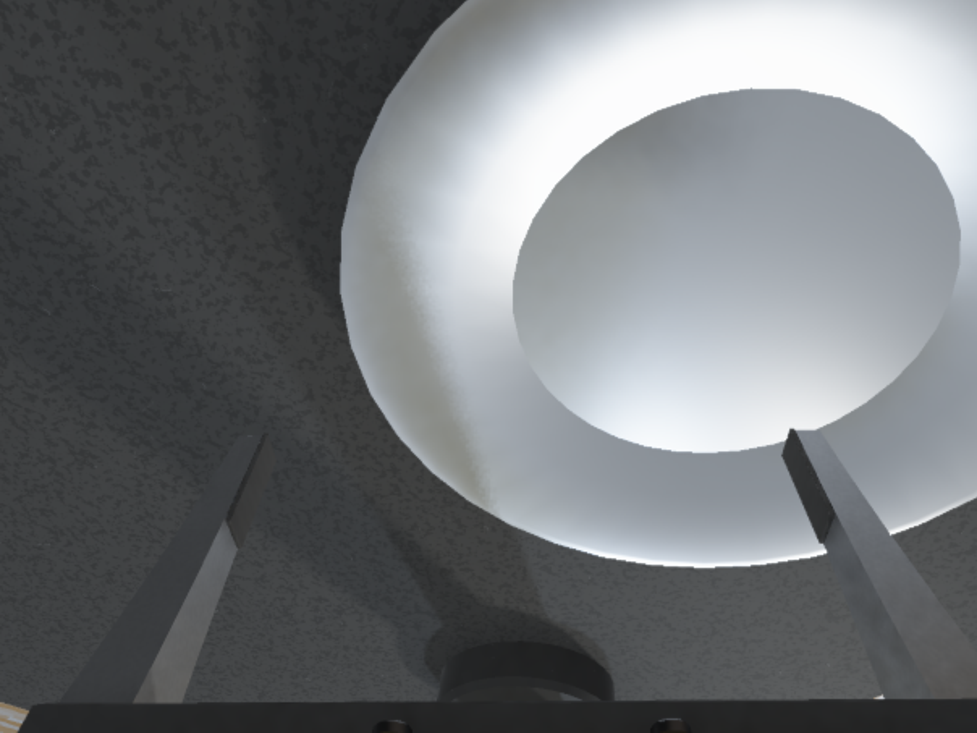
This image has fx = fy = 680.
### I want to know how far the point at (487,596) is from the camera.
about 30.3 centimeters

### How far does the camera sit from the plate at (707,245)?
about 18.4 centimeters

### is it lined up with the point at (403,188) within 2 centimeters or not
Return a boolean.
false

